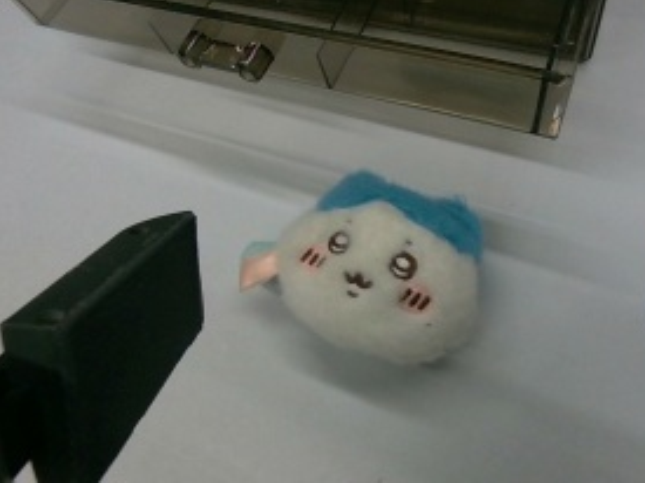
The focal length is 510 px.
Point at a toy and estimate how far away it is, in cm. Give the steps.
Position in the image: (381, 273)
Endpoints: (279, 237), (480, 296)
Span in pixels = √((480 − 279)² + (296 − 237)²) = 209 px
Actual span ≈ 6.3 cm
Depth = focal length × actual span ÷ span in pixels = 510 × 6.3 ÷ 209 = 15.4 cm
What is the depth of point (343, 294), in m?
0.143
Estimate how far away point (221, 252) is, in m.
0.193
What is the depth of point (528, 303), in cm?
16.7
